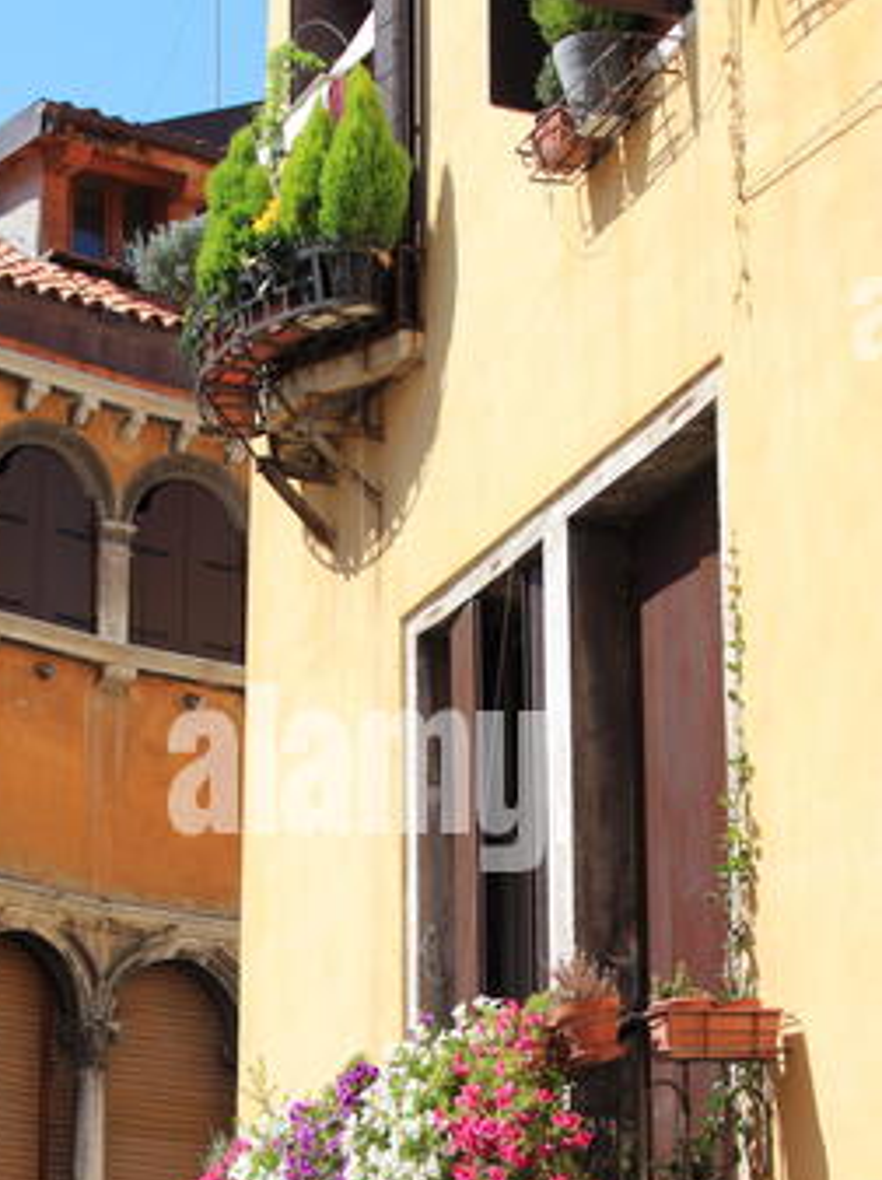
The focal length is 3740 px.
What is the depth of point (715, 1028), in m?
9.812
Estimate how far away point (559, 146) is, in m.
11.844
